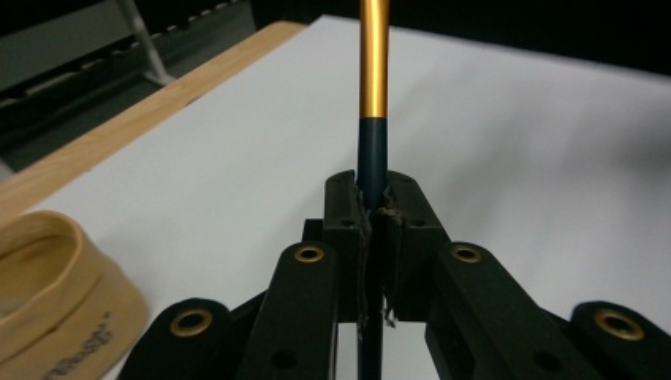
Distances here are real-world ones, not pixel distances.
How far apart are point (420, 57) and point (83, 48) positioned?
157.9 centimetres

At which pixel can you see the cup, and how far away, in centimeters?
(54,292), 15.6 centimeters

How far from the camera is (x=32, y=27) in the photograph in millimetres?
1276

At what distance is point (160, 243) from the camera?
10.37 inches

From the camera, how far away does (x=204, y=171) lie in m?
0.315

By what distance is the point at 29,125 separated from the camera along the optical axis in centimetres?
153.6

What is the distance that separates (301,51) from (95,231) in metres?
0.330

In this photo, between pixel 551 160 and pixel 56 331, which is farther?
pixel 551 160

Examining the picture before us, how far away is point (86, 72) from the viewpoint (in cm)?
174.6

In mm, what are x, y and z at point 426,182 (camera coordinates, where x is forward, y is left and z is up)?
(289, -76, 6)

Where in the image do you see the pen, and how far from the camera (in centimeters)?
[374,95], 8.5 centimeters

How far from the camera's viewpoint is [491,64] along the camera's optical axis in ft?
1.357

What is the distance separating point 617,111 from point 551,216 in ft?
0.561

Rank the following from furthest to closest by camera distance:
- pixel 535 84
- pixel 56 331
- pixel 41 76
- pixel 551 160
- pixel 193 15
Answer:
pixel 193 15
pixel 41 76
pixel 535 84
pixel 551 160
pixel 56 331

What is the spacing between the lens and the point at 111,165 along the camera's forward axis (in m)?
0.328

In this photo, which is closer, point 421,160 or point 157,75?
point 421,160

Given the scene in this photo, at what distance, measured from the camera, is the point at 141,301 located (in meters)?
0.212

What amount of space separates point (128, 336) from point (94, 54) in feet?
6.775

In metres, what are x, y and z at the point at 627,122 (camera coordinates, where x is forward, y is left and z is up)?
(0.326, -0.279, 0.065)
